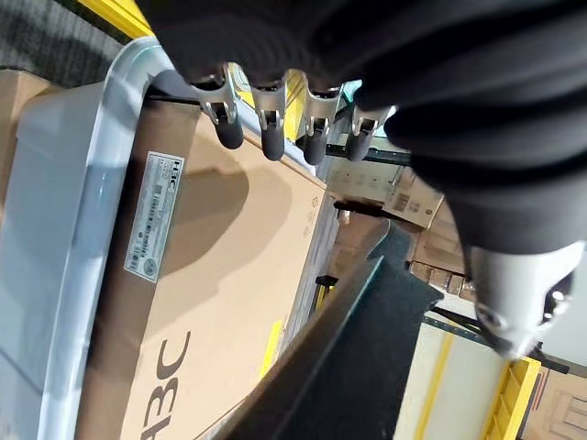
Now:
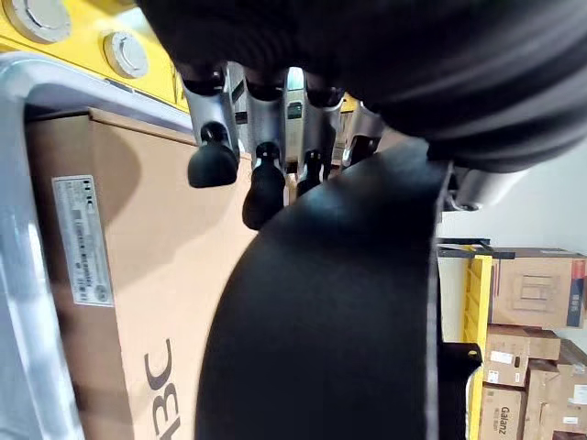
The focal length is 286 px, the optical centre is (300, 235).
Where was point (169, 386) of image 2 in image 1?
[173, 380]
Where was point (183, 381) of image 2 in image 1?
[188, 381]
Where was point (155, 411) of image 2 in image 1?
[151, 401]
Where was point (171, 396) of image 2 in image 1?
[171, 391]
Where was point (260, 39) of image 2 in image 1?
on the gripper
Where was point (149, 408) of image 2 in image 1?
[148, 395]
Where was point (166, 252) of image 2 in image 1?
[218, 248]
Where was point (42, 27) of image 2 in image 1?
hidden
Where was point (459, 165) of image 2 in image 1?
on the gripper
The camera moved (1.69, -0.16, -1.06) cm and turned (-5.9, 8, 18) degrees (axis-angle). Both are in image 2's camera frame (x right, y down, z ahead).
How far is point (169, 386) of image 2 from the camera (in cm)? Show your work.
Match in image 1: (173, 380)
Lens distortion: small
Corrected for the turn = (173, 380) rotated by (5.9, -8, -18) degrees = (180, 390)
Disparity in x = 180 − 169 = 11 px
Pixels from centre = 180 − 300 = -120 px
Depth = (focal length × move right − pixels from centre × move ahead) / disparity = (286 × 1.69 − (-120) × (-1.06)) / 11 = (483.34 − 127.2) / 11 = 356.14 / 11 = 32.4 cm
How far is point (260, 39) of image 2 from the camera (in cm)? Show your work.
Match in image 1: it moves with the camera, so can't triangulate
Depth ≈ 5.7 cm
